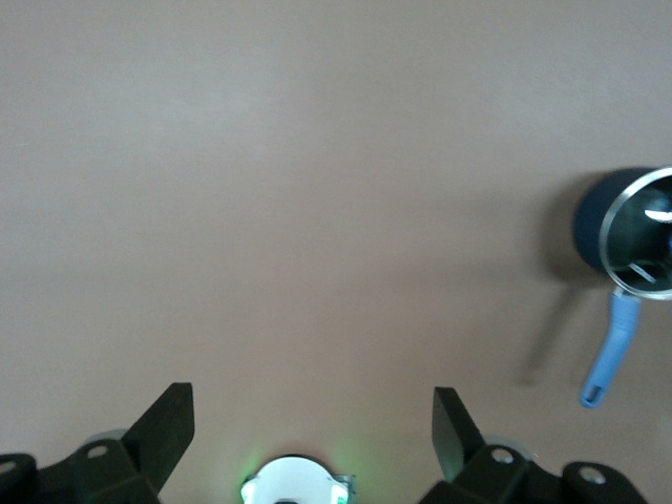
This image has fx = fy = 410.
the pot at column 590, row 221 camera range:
547 millimetres
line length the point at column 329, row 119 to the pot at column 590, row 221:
383 millimetres
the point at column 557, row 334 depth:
645 millimetres
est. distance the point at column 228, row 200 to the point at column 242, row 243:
67 millimetres
